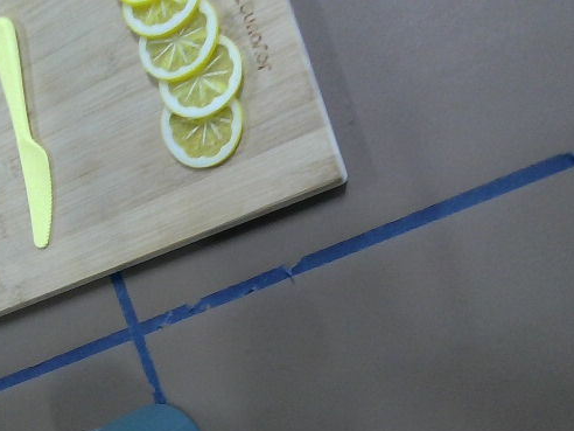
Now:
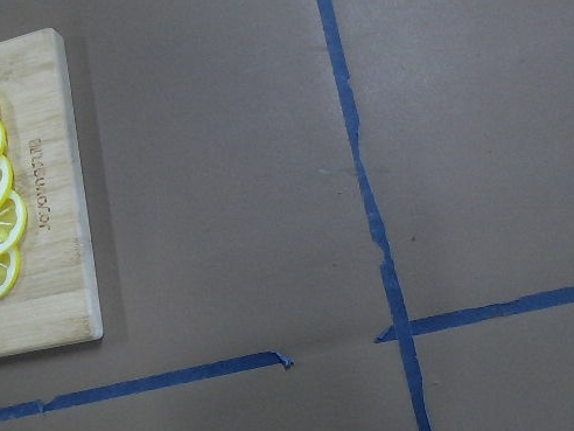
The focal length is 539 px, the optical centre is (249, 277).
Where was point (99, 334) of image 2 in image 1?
[345, 177]
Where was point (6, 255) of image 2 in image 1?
[227, 108]
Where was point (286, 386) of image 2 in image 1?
out of view
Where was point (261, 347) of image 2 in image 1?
[550, 152]
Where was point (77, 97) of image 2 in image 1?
out of view
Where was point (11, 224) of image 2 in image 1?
[227, 72]
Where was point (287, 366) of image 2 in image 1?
out of view
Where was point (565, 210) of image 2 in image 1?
out of view
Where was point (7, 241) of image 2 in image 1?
[227, 90]
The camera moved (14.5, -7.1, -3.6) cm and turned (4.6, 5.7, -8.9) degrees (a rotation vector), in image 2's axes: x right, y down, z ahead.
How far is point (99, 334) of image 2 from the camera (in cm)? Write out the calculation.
In image 1: (345, 177)
Lens distortion: small
With the camera's turn undone = (345, 177) rotated by (-4.6, -5.7, 8.9) degrees = (301, 234)
Parallax in x = 301 - 99 = 202 px
Pixels from centre = 301 - 249 = 52 px
Depth = (focal length * move right - pixels from centre * move ahead) / parallax = (539 * 14.5 - 52 * (-3.6)) / 202 = (7815.5 - (-187.2)) / 202 = 8002.7 / 202 = 39.6 cm
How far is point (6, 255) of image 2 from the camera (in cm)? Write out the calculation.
In image 1: (227, 108)
Lens distortion: small
With the camera's turn undone = (227, 108) rotated by (-4.6, -5.7, 8.9) degrees = (197, 148)
Parallax in x = 197 - 6 = 191 px
Pixels from centre = 197 - 249 = -52 px
Depth = (focal length * move right - pixels from centre * move ahead) / parallax = (539 * 14.5 - (-52) * (-3.6)) / 191 = (7815.5 - 187.2) / 191 = 7628.3 / 191 = 39.9 cm
